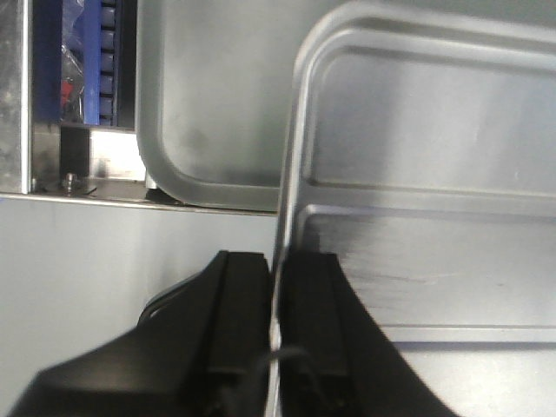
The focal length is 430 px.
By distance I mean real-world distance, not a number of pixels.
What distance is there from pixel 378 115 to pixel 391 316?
0.223ft

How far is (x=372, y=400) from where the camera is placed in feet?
0.20

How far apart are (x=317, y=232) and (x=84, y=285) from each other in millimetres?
949

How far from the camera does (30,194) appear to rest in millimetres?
223

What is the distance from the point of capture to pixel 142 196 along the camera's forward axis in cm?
26.0

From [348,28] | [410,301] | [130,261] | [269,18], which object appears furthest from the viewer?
[130,261]

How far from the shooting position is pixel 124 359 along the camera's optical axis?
0.06 meters

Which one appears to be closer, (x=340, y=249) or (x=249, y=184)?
(x=340, y=249)

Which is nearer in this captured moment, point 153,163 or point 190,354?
point 190,354

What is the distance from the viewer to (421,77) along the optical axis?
0.13 meters

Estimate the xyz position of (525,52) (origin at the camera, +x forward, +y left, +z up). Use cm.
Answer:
(13.2, -7.9, 4.2)

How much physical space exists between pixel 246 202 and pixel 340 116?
0.387 ft

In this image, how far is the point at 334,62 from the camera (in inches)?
4.88

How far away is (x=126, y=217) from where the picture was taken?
0.93m

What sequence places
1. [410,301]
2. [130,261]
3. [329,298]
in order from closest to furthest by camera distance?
1. [329,298]
2. [410,301]
3. [130,261]

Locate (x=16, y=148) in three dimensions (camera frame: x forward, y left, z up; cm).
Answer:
(21.8, 12.8, 2.1)

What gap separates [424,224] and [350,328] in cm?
6.7

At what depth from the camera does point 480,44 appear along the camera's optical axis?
12.9 cm

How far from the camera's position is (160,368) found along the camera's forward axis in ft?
0.20

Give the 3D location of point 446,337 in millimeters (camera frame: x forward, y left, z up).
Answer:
(148, -62, -51)

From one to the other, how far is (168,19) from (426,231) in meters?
0.17

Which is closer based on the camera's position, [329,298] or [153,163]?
[329,298]

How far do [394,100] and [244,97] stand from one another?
0.12m
